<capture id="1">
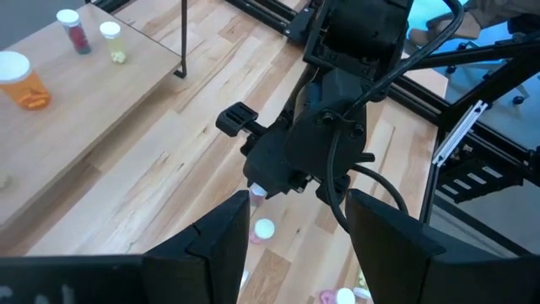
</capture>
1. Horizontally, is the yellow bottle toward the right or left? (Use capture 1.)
left
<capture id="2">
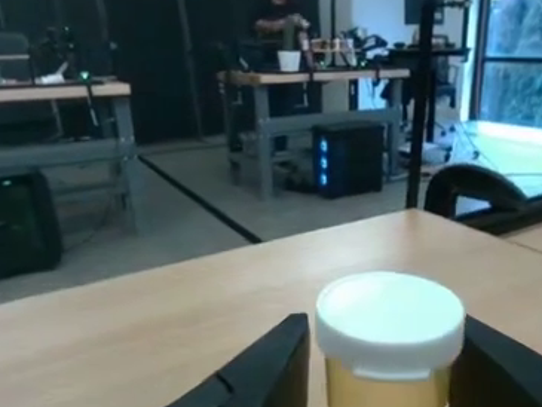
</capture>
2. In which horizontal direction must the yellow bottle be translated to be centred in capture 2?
left
